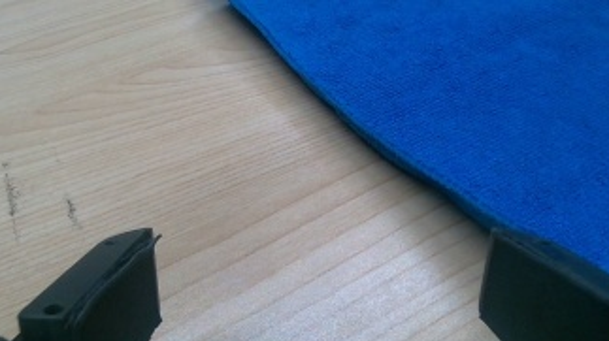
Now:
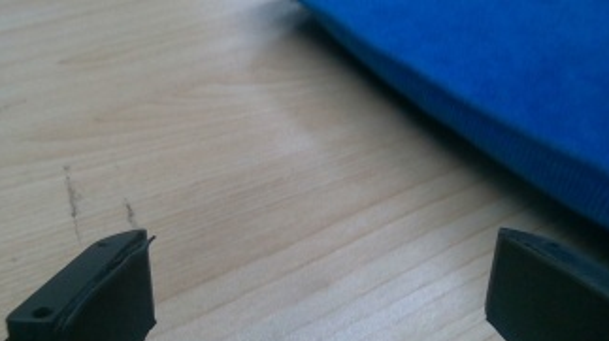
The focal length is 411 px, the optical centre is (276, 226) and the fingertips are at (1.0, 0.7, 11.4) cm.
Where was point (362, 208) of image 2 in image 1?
[311, 192]
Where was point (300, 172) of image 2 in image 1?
[248, 157]
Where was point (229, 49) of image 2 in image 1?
[179, 31]
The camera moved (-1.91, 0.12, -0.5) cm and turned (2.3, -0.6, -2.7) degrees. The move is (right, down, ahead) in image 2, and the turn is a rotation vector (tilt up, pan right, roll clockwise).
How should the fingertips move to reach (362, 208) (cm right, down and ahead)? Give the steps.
Match in image 1: (311, 192)
Lens distortion: small
Corrected for the turn = (311, 192) rotated by (-2.3, 0.6, 2.7) degrees = (316, 210)
Shift in x = 316 - 362 = -46 px
Pixels from centre = 316 - 276 = 40 px
Depth = (focal length * move right - pixels from centre * move ahead) / shift = (411 * (-1.91) - 40 * (-0.5)) / (-46) = (-785.01 - (-20)) / (-46) = -765.01 / (-46) = 16.6 cm
Right of the camera = (x - centre x) * depth / focal length = (362 - 276) * 16.6 / 411 = 3.5 cm
Down from the camera = (y - centre y) * depth / focal length = (208 - 226) * 16.6 / 411 = -0.7 cm
From the fingertips = (right, down, depth) - fingertips = (3.5, -0.7, 16.6) - (1.0, 0.7, 11.4) = (2.5, -1.4, 5.2) cm
Would the fingertips close on that exact spot? no
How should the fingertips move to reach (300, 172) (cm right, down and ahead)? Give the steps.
Match in image 1: (248, 157)
Lens distortion: small
Corrected for the turn = (248, 157) rotated by (-2.3, 0.6, 2.7) degrees = (255, 173)
Shift in x = 255 - 300 = -45 px
Pixels from centre = 255 - 276 = -21 px
Depth = (focal length * move right - pixels from centre * move ahead) / shift = (411 * (-1.91) - (-21) * (-0.5)) / (-45) = (-785.01 - 10.5) / (-45) = -795.51 / (-45) = 17.7 cm
Right of the camera = (x - centre x) * depth / focal length = (300 - 276) * 17.7 / 411 = 1.0 cm
Down from the camera = (y - centre y) * depth / focal length = (172 - 226) * 17.7 / 411 = -2.3 cm
From the fingertips = (right, down, depth) - fingertips = (1.0, -2.3, 17.7) - (1.0, 0.7, 11.4) = (0.0, -3.0, 6.3) cm
Would the fingertips close on that exact spot? no
